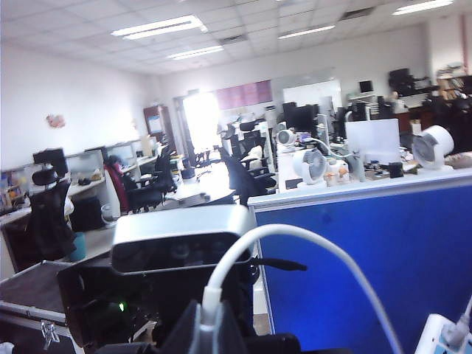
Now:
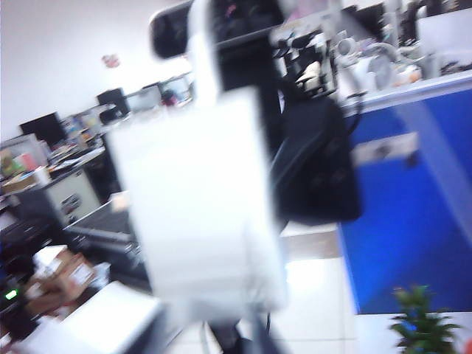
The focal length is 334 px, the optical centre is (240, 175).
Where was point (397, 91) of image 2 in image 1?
[325, 192]
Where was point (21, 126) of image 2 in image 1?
out of view
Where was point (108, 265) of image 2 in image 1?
[10, 346]
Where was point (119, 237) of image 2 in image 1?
[30, 311]
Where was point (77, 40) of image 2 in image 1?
[22, 96]
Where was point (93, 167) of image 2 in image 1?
[14, 228]
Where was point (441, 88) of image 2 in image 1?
[363, 192]
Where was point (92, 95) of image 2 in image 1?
[28, 152]
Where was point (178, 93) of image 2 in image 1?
[123, 159]
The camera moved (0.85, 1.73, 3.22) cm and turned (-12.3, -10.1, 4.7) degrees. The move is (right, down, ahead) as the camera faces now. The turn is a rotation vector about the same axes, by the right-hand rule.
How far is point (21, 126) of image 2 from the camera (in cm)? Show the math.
In image 1: out of view, so can't triangulate
Depth by eye ≈ 333.8 cm
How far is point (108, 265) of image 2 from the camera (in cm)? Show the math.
In image 1: (10, 346)
Lens distortion: small
With the camera's turn undone = (10, 346) rotated by (12.3, 10.1, -4.7) degrees = (111, 265)
Shift in x = 111 - 108 = 3 px, too small to triangulate
Depth by eye ≈ 213.0 cm
